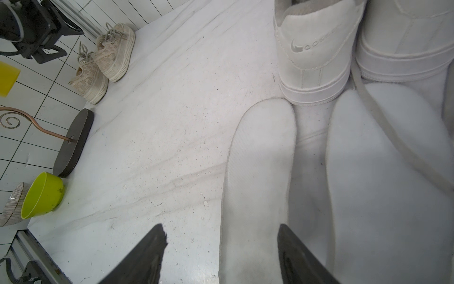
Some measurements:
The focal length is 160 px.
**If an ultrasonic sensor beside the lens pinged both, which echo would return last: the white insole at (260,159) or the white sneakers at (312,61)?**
The white insole.

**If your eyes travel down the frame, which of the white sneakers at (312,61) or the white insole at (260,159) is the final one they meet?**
The white insole.

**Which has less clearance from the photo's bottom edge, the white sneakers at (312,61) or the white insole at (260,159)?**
The white insole.

